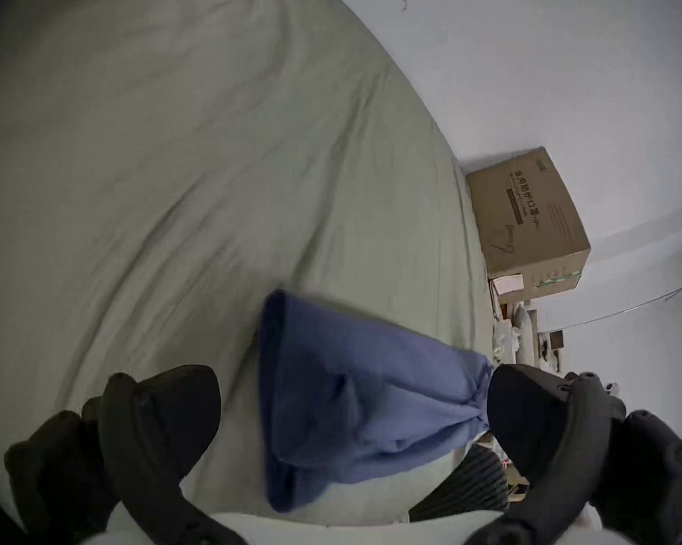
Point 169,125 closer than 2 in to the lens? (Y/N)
N
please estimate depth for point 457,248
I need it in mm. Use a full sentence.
Along the camera's viewing axis, point 457,248 is 537 mm out.
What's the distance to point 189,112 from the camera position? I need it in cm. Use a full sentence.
Looking through the camera, point 189,112 is about 11.6 cm away.
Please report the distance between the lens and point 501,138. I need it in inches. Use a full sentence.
The distance between the lens and point 501,138 is 35.9 in.
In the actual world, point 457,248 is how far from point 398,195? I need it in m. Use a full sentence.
The Euclidean distance from point 457,248 to point 398,195 measures 0.292 m.
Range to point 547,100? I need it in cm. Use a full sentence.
The camera is separated from point 547,100 by 64.7 cm.
